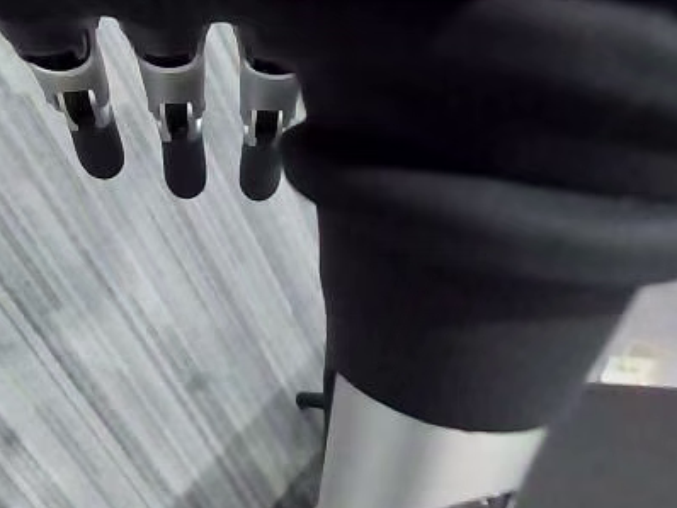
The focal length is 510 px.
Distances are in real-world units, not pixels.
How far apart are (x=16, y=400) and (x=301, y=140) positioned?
64.8cm

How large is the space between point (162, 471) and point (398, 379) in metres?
0.726

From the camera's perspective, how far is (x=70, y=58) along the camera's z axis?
10.9 centimetres

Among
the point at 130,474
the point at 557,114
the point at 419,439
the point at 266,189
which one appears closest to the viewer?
the point at 557,114

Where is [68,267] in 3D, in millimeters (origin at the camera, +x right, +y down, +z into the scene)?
(-341, 17, 613)

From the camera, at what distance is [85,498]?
2.013 ft

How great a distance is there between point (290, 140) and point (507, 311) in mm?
36

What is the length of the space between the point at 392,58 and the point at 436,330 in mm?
33

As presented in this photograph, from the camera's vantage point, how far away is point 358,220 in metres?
0.064

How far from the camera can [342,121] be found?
2.45 inches

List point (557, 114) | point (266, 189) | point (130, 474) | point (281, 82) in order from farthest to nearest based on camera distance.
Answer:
1. point (130, 474)
2. point (266, 189)
3. point (281, 82)
4. point (557, 114)

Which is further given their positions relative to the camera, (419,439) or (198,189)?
(198,189)

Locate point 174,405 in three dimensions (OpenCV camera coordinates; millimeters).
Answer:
(-235, 216, 707)

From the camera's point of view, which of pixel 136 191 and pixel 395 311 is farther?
pixel 136 191

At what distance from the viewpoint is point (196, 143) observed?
16.7 cm

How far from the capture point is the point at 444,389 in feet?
0.231

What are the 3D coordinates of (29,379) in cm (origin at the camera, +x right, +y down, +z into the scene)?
(-36.9, 15.0, 57.4)

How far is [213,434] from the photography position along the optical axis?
74.7 centimetres

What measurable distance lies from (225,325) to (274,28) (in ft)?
2.433

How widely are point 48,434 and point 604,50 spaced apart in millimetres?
697

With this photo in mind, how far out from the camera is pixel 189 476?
0.716 meters

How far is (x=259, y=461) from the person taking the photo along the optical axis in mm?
800

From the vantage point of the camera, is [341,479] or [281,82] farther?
[281,82]
